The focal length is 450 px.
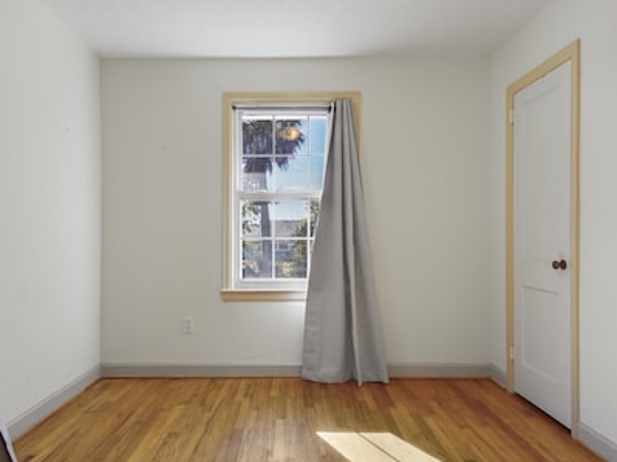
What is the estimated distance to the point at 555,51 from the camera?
266 centimetres

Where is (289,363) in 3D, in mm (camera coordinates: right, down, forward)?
(-149, 1027, 3461)

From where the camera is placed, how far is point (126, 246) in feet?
11.3

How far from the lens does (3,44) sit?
2234mm

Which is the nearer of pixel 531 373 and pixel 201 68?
pixel 531 373

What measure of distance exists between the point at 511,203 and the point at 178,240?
2.46m

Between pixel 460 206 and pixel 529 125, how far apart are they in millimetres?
804

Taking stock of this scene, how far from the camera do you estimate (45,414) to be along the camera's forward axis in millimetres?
2596

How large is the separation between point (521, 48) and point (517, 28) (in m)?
0.15

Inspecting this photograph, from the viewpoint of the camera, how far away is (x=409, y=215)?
11.6ft

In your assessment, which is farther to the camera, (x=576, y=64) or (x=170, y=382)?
(x=170, y=382)

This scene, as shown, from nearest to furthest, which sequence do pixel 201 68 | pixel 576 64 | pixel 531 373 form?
pixel 576 64, pixel 531 373, pixel 201 68

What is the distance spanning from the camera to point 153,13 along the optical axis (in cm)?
271

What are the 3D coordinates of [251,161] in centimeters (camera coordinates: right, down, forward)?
(-47, -56, 359)

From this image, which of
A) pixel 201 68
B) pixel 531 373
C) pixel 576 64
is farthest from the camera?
pixel 201 68

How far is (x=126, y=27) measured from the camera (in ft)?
9.50

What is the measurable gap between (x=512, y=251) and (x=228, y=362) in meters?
2.24

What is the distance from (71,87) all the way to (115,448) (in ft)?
7.51

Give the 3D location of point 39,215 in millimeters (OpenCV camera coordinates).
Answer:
(-1574, -90, 2545)

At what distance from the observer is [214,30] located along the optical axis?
2957 millimetres

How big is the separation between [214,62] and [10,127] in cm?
164

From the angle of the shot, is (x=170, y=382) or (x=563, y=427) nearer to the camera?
(x=563, y=427)

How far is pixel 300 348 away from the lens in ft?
11.4
